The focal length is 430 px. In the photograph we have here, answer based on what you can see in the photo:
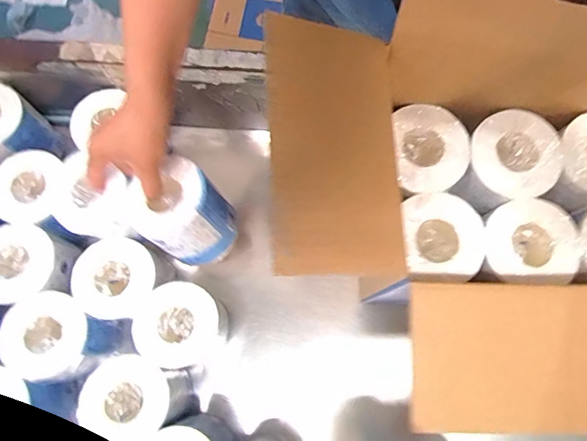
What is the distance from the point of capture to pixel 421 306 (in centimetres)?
30.4

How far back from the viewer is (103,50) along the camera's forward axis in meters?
0.570

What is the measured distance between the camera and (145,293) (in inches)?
20.99

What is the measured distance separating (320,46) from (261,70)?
249 millimetres

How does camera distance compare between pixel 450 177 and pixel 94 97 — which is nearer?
pixel 450 177

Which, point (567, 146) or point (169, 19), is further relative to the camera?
point (567, 146)

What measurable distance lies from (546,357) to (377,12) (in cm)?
30.9

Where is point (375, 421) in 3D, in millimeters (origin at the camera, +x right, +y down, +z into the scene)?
(148, 361, 768)

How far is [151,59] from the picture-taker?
417 mm

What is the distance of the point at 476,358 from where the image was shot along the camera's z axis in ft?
0.982

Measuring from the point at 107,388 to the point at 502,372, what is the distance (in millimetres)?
418

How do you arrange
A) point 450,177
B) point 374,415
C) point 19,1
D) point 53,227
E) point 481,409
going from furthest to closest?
point 19,1
point 374,415
point 53,227
point 450,177
point 481,409

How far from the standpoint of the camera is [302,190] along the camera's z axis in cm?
29.0

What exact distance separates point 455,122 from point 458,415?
0.284 meters

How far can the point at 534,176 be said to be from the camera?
1.414 feet

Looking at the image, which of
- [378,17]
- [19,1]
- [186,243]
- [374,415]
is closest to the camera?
[378,17]

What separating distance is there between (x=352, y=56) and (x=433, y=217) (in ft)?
0.586

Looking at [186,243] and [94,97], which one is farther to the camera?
[94,97]

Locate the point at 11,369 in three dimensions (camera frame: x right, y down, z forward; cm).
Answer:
(-31.6, 16.8, 51.3)

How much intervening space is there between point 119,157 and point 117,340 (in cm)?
27.5

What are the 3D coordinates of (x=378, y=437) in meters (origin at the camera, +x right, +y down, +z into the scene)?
(0.149, 0.378, 0.744)

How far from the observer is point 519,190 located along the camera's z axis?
1.403 feet

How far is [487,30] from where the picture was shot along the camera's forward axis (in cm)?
32.4
